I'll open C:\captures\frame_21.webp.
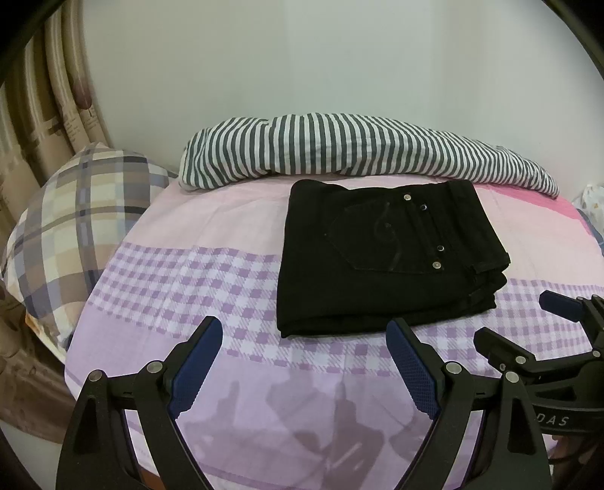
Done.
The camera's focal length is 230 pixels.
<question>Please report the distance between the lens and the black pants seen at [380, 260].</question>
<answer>In camera coordinates, the black pants seen at [380, 260] has a depth of 0.248 metres.</answer>
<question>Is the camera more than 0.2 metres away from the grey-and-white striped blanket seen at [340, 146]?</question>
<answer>yes</answer>
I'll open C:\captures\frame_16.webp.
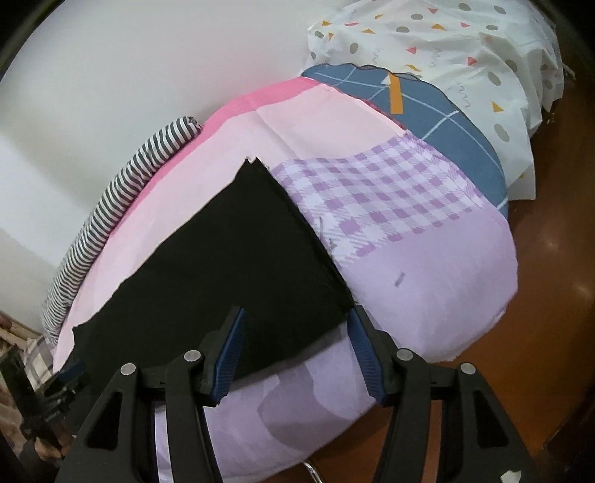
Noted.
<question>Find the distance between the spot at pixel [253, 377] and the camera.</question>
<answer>The spot at pixel [253, 377] sits 0.126 metres from the camera.</answer>
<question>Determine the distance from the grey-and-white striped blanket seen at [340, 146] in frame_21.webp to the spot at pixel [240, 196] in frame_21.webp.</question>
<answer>Between the grey-and-white striped blanket seen at [340, 146] in frame_21.webp and the spot at pixel [240, 196] in frame_21.webp, the distance is 0.200 metres.</answer>
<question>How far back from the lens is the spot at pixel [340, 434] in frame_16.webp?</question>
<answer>The range from the camera to the spot at pixel [340, 434] in frame_16.webp is 0.097 metres.</answer>
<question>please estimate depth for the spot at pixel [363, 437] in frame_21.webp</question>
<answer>The spot at pixel [363, 437] in frame_21.webp is at a depth of 0.149 metres.</answer>
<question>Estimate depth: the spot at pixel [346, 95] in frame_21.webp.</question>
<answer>Looking through the camera, the spot at pixel [346, 95] in frame_21.webp is about 0.463 metres away.</answer>
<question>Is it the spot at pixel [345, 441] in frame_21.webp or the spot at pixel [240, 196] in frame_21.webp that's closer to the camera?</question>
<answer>Between the spot at pixel [345, 441] in frame_21.webp and the spot at pixel [240, 196] in frame_21.webp, the lens is nearest to the spot at pixel [345, 441] in frame_21.webp.</answer>
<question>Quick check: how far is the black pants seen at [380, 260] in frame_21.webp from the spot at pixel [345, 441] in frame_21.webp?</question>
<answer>The distance from the black pants seen at [380, 260] in frame_21.webp to the spot at pixel [345, 441] in frame_21.webp is 0.190 metres.</answer>
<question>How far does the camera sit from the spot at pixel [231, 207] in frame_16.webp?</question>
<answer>The estimated depth of the spot at pixel [231, 207] in frame_16.webp from the camera is 0.206 metres.</answer>
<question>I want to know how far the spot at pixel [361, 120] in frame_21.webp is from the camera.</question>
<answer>The distance from the camera to the spot at pixel [361, 120] in frame_21.webp is 0.395 metres.</answer>
